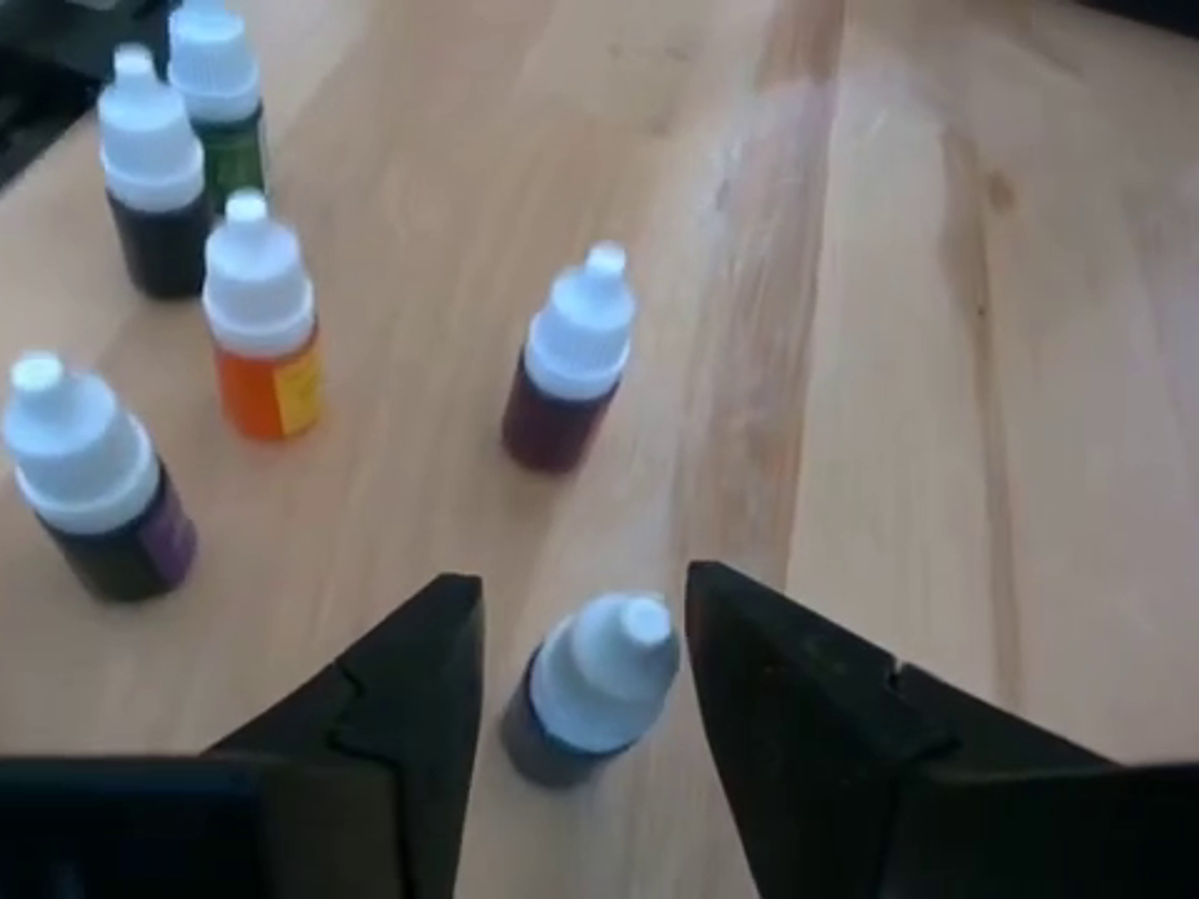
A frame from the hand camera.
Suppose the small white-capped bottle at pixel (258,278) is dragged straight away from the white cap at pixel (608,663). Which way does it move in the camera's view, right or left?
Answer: left
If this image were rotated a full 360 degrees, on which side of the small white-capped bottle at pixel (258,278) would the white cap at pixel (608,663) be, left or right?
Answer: right
